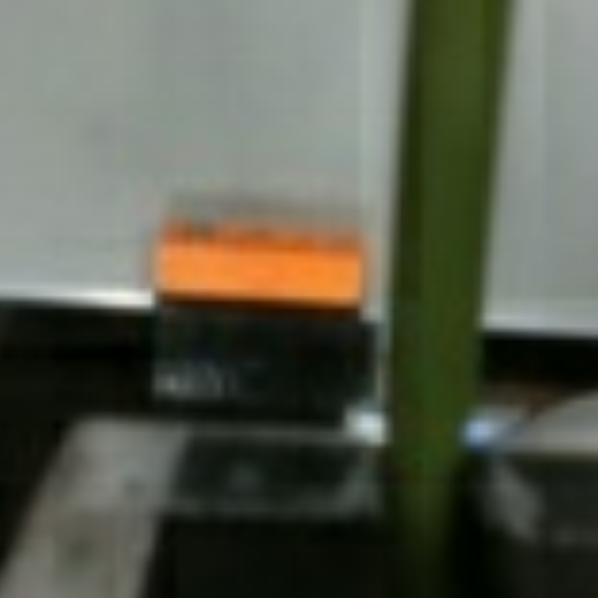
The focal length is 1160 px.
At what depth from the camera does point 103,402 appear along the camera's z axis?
1.317 metres

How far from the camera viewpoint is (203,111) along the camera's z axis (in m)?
0.319

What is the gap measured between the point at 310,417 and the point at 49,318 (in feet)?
1.232

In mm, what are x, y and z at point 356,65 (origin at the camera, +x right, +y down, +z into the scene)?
(15, -62, 312)

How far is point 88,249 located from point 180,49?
65mm

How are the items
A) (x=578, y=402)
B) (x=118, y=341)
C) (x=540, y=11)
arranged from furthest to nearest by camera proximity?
(x=118, y=341) > (x=578, y=402) > (x=540, y=11)

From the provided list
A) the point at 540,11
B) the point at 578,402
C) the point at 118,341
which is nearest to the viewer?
the point at 540,11

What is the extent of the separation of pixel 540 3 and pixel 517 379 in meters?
0.226

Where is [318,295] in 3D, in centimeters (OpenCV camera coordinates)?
(0.5, -0.1, 32.7)

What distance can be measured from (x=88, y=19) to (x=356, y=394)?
127 mm

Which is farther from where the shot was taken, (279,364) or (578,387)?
(578,387)

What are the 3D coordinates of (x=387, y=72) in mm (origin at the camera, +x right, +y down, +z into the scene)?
(24, -60, 312)

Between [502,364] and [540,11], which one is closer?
[540,11]

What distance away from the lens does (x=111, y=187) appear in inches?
12.99

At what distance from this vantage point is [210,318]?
33.1cm

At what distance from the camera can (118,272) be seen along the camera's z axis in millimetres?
343

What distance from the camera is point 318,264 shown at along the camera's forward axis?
0.324m

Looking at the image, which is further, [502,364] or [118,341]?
[118,341]

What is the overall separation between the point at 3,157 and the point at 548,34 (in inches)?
5.90

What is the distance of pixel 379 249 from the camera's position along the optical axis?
0.337 meters

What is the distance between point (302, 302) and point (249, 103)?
57mm

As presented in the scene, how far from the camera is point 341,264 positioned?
0.323 metres

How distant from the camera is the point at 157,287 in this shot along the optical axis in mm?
328
